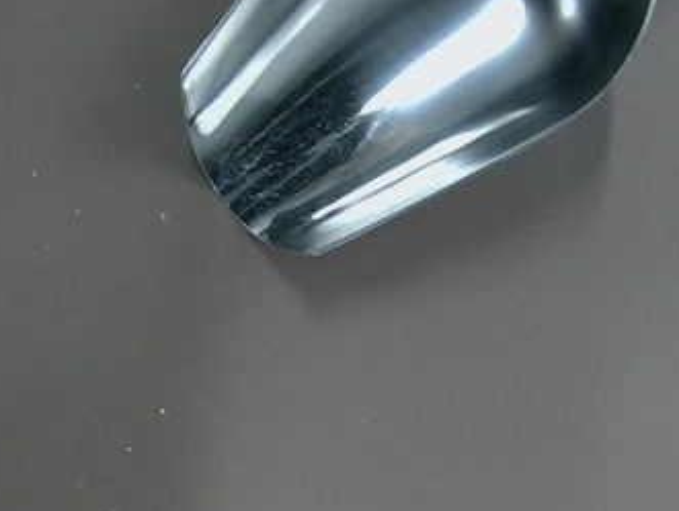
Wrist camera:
distance from camera to the point at 3,232 (cm)?
30.9
From this vantage point, how far off is the point at 144,366 (cm)?
30.5
Is the point at 364,368 nearer than 50 cm to the camera or not? True or false?
True.
What distance is the point at 370,202 from the camera at (cm)?
28.5
How far from the camera would you say the point at 526,401 is (cm)?
30.3
Is the point at 423,386 less than 21 cm from the camera? True or false?
False.
what depth is the point at 245,415 at
Use cm.
30.3
